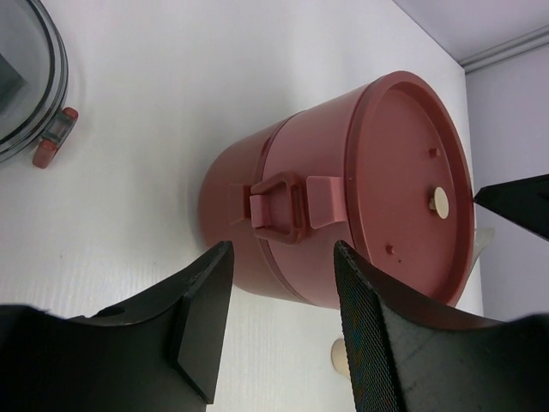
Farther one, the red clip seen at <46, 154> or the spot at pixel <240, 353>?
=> the spot at pixel <240, 353>
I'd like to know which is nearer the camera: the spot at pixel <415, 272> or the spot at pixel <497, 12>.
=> the spot at pixel <415, 272>
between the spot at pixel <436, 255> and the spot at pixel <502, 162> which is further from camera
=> the spot at pixel <502, 162>
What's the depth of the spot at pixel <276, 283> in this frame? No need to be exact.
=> 209 mm
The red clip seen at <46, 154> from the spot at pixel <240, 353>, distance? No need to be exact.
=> 214 mm
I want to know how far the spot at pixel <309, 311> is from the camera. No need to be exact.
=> 354 mm
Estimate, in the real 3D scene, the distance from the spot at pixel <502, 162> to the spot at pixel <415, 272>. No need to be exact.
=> 677 mm
